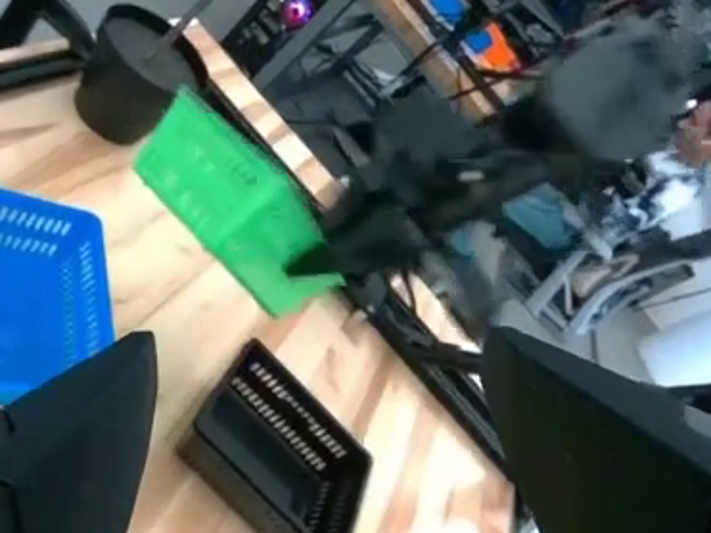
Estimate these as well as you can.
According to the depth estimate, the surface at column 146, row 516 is 435 mm from the camera.
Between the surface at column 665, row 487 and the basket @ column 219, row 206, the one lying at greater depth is the basket @ column 219, row 206.
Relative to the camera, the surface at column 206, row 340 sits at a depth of 573 mm.
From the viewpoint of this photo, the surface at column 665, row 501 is 70 mm away.
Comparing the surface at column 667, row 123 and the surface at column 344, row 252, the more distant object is the surface at column 344, row 252.
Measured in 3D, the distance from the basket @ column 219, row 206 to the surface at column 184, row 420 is 217 mm.
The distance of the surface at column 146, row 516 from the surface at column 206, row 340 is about 178 mm.
